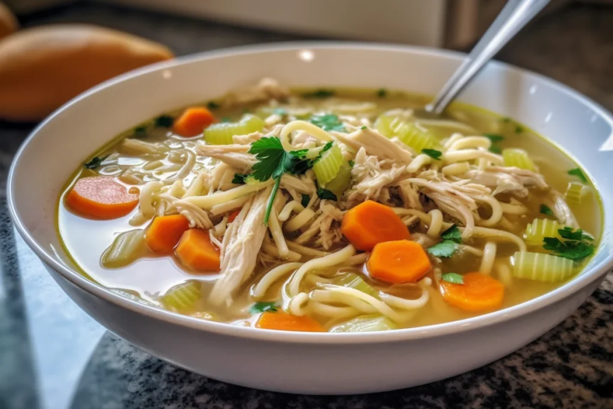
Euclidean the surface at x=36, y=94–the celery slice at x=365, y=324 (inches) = 9.0
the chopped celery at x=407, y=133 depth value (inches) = 13.5
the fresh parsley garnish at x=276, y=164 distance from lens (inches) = 11.7
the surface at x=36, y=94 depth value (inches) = 16.2
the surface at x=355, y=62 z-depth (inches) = 16.7
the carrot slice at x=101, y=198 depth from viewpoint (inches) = 12.5
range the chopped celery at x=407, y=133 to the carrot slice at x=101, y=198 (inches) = 4.8
